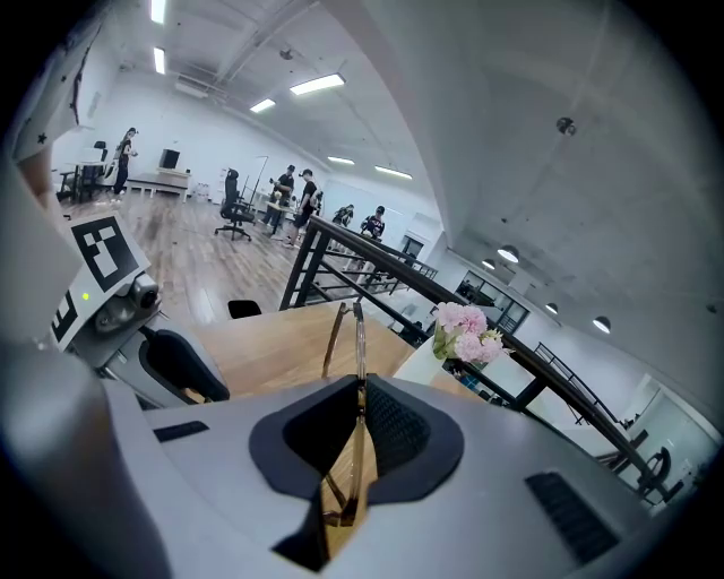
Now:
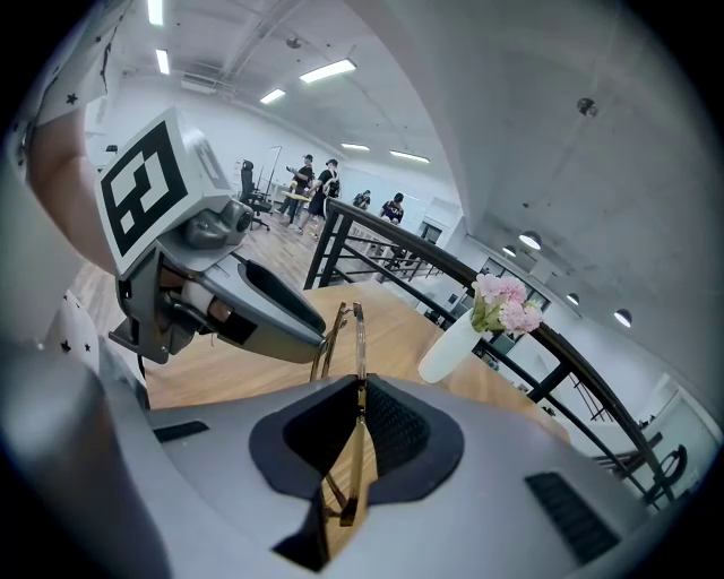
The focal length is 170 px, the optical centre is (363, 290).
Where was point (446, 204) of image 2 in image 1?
[427, 219]
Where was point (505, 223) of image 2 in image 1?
[484, 237]
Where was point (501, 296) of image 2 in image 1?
[459, 327]
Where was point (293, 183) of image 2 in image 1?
[276, 194]
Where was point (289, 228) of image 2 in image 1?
[271, 239]
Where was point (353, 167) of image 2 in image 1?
[338, 181]
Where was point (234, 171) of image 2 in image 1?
[220, 178]
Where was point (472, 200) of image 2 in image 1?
[452, 216]
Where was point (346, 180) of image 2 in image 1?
[331, 193]
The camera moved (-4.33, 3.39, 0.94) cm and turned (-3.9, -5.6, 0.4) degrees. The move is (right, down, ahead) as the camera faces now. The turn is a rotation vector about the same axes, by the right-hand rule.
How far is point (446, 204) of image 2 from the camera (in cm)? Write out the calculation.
Match in image 1: (427, 219)
Lens distortion: too large to triangulate
Estimated depth: about 423.0 cm
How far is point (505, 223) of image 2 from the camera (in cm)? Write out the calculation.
Match in image 1: (484, 237)
Lens distortion: too large to triangulate
Estimated depth: about 402.7 cm
